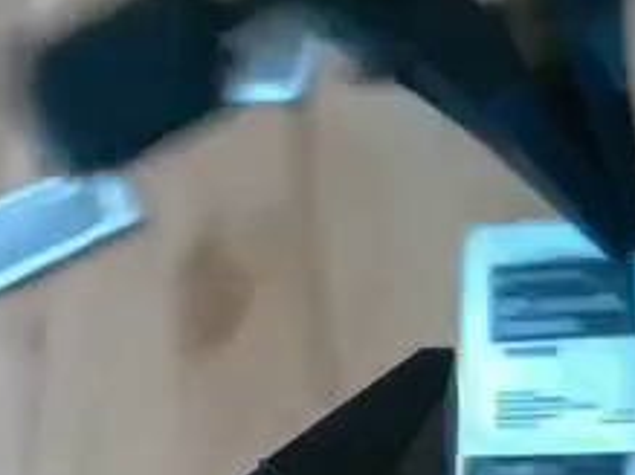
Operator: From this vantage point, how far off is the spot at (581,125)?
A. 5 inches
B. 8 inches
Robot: B.
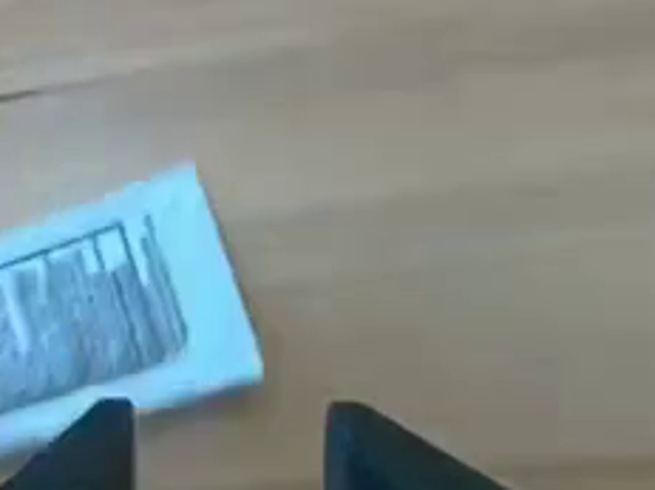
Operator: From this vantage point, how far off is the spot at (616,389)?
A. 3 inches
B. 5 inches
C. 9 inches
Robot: B.
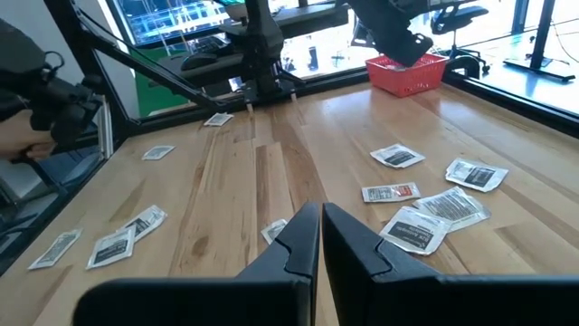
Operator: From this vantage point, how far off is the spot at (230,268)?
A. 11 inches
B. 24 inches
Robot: A.
